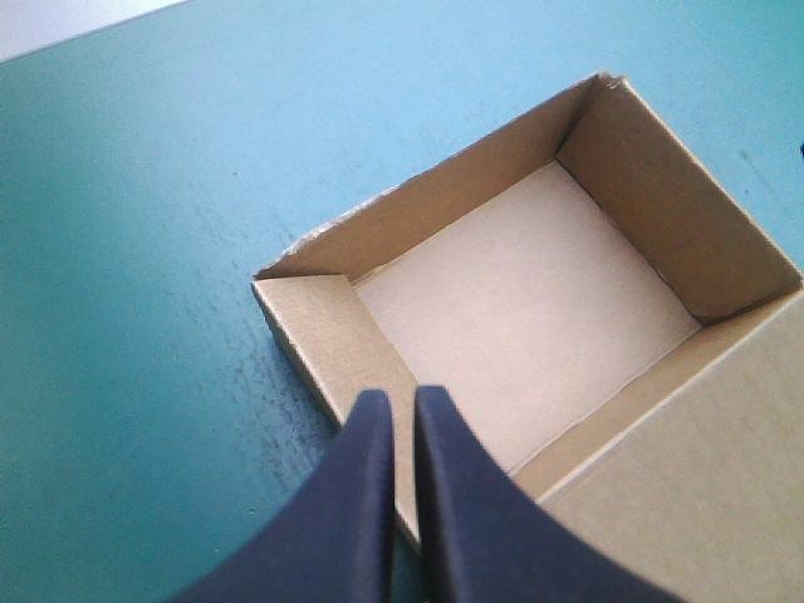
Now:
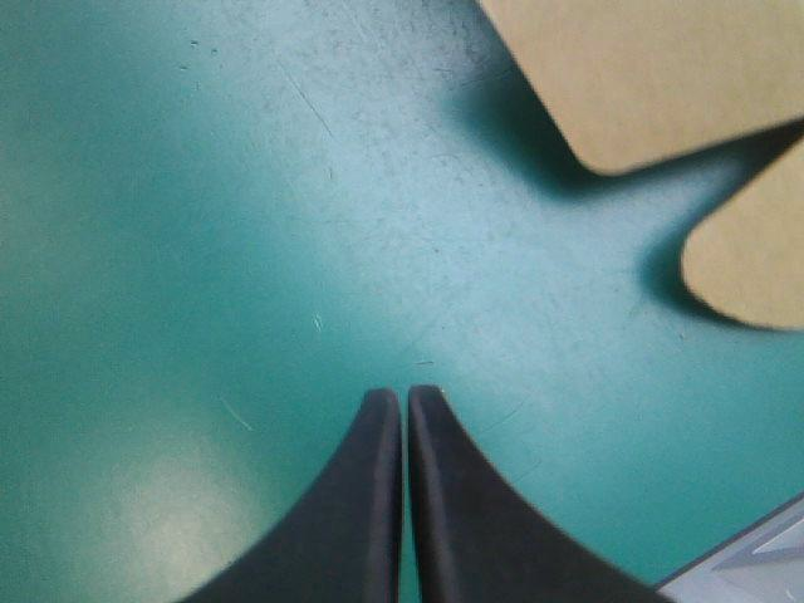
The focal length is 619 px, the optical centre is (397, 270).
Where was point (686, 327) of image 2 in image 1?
out of view
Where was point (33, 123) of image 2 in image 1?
out of view
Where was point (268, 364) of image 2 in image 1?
out of view
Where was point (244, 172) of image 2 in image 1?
out of view
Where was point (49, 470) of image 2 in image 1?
out of view
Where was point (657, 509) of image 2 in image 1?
out of view
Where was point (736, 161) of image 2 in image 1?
out of view
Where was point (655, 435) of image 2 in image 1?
out of view
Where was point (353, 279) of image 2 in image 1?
out of view
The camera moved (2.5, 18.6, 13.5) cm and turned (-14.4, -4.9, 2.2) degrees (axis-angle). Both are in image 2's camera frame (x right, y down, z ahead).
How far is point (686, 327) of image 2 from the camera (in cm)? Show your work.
Match in image 1: out of view, so can't triangulate
Depth by eye ≈ 28.0 cm
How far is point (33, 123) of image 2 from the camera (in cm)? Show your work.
Match in image 1: out of view, so can't triangulate
Depth by eye ≈ 30.3 cm
